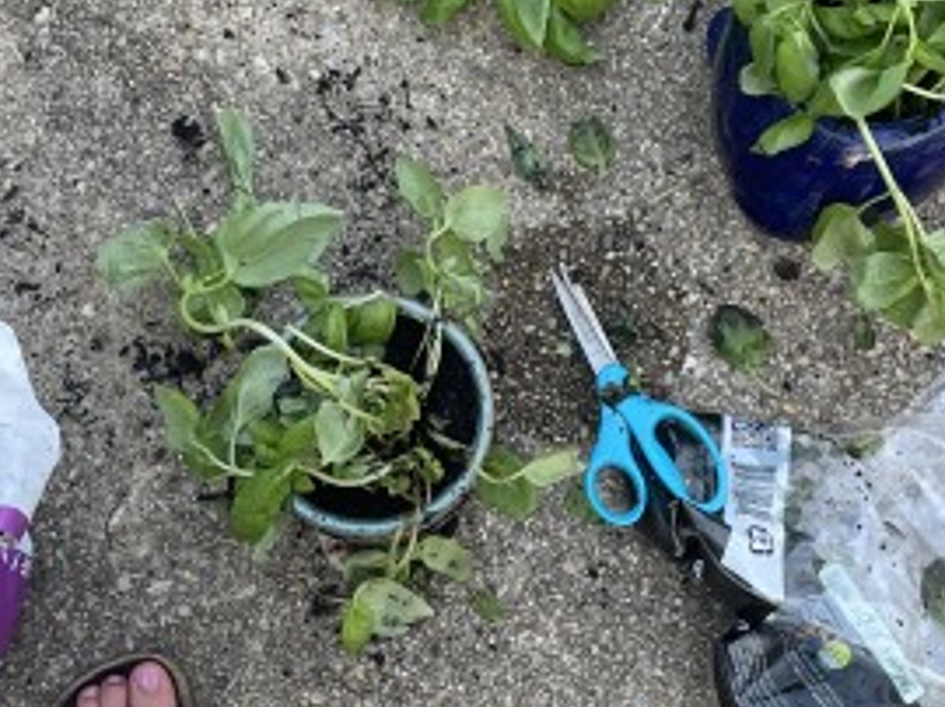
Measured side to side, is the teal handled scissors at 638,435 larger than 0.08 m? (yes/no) no
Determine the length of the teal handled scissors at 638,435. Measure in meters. 0.15 m
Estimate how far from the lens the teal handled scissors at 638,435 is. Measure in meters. 1.28 m
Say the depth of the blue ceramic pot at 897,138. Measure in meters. 1.20 m
